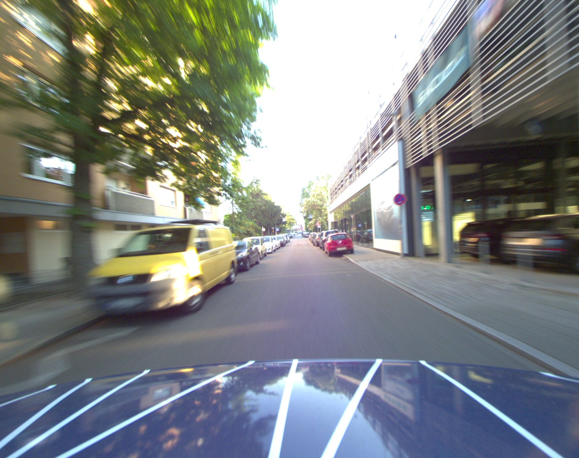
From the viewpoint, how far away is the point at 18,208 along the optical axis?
821 cm

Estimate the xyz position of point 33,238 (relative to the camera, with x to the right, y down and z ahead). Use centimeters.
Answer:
(-935, 36, 930)

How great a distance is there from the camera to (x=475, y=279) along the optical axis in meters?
6.89

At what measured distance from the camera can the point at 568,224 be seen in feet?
20.8

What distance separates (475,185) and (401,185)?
17735 millimetres

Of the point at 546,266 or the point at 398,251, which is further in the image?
the point at 398,251

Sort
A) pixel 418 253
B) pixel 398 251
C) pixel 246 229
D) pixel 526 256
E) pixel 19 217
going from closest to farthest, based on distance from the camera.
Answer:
1. pixel 526 256
2. pixel 19 217
3. pixel 418 253
4. pixel 398 251
5. pixel 246 229

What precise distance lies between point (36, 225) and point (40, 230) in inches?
10.5

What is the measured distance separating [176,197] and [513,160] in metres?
21.5

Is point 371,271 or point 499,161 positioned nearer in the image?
point 371,271

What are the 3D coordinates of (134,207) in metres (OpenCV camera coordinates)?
(-8.75, -1.19, 14.24)

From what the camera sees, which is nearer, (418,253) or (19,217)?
(19,217)

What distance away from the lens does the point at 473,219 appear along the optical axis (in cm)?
1200

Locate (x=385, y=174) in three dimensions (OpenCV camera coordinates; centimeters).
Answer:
(558, -311, 1423)

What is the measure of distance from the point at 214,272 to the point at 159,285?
185 cm

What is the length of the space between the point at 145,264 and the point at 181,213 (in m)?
16.8

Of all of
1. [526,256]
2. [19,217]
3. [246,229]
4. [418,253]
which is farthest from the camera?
[246,229]

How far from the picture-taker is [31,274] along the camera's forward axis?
916 centimetres

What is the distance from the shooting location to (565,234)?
6.38 meters

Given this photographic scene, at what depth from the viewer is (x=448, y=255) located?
31.3ft

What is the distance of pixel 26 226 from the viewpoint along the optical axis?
9.16m

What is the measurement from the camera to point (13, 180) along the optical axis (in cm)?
874

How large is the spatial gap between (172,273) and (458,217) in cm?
1295
